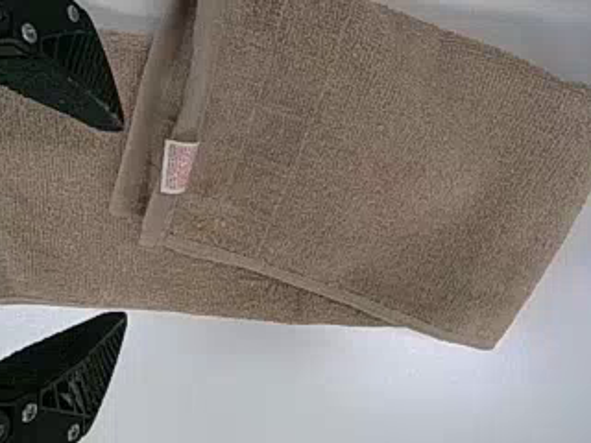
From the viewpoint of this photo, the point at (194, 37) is 7 inches away.
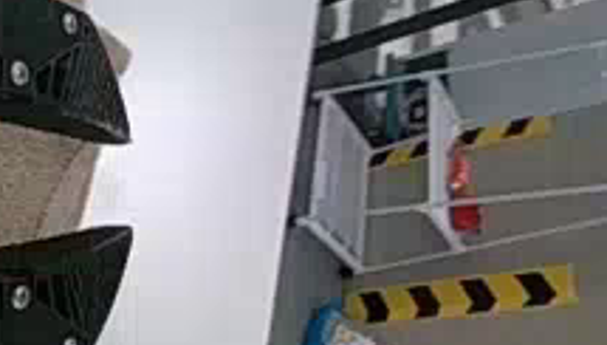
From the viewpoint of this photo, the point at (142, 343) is 12 inches away.
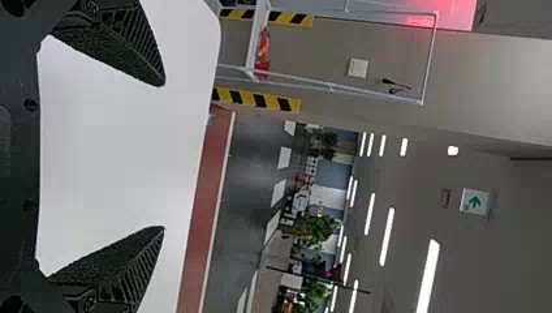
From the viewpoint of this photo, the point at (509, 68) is 72 inches away.
